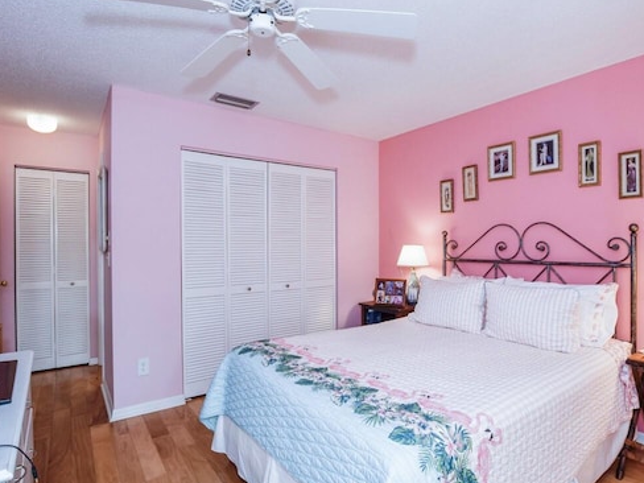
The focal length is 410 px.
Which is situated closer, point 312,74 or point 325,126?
point 312,74

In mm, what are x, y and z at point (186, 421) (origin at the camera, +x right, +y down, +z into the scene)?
(-971, 1309, 3010)

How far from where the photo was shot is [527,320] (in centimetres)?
234

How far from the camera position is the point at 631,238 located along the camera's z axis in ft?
7.89

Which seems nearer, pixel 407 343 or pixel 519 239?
pixel 407 343

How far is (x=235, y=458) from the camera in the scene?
2232 mm

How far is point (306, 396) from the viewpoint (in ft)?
5.69

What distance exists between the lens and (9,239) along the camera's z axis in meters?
4.01

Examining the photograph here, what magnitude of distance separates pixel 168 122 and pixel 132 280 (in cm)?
125

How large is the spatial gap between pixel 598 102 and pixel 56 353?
522 centimetres

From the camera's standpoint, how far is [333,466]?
1453mm

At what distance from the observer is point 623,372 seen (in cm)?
217

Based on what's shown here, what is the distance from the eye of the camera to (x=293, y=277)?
12.9 feet

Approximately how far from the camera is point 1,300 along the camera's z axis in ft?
13.0

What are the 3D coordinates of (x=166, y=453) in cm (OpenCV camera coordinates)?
(-95, 131, 257)

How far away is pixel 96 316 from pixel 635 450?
15.4 ft

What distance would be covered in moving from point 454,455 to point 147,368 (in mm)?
2589

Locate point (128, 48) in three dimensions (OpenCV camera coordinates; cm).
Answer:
(-110, -111, 244)

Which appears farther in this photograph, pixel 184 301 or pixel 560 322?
pixel 184 301

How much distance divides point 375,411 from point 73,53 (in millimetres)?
2591

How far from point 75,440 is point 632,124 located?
4111mm

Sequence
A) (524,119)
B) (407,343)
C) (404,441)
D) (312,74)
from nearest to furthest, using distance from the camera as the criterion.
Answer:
(404,441) → (312,74) → (407,343) → (524,119)

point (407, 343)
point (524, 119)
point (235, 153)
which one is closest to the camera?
point (407, 343)
